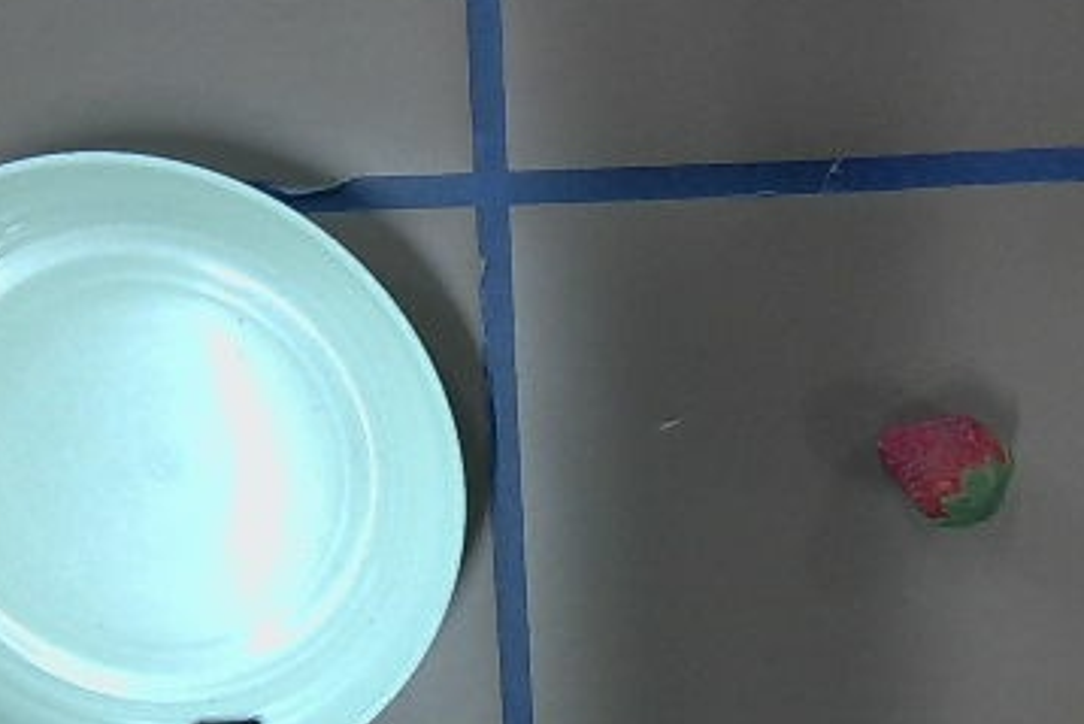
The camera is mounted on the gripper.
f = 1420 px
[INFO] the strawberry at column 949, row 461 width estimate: 3.0 centimetres
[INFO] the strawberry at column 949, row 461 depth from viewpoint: 40.5 centimetres
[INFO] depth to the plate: 42.8 centimetres
